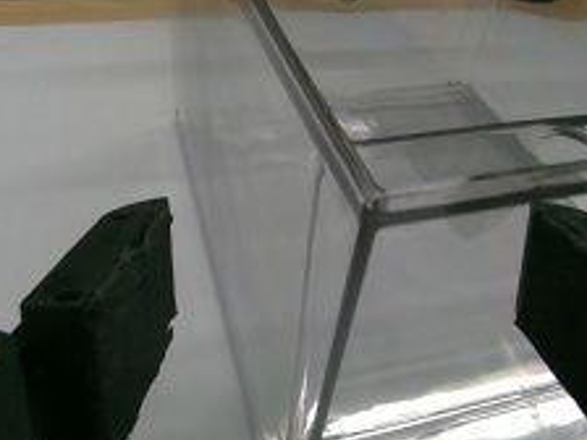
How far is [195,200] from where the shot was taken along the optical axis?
0.742 feet

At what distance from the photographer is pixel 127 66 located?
0.977 feet

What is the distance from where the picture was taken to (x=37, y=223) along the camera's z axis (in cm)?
21.1

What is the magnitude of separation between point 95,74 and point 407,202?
27.1 centimetres

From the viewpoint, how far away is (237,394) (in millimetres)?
168

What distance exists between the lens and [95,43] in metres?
0.314

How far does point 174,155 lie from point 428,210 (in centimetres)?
20.4

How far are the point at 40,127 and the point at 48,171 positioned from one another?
1.30 inches

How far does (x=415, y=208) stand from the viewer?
54 millimetres

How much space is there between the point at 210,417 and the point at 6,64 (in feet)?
0.738

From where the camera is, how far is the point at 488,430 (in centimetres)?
16.7

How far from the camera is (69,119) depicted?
0.855ft

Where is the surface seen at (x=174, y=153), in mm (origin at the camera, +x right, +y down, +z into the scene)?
(-52, -29, 249)

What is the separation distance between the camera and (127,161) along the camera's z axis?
24.2cm

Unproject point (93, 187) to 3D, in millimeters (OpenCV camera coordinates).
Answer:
(-81, -13, 229)

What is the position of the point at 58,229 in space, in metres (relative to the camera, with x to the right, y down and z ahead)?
(-0.087, 0.003, 0.211)

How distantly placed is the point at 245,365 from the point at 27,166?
5.27 inches
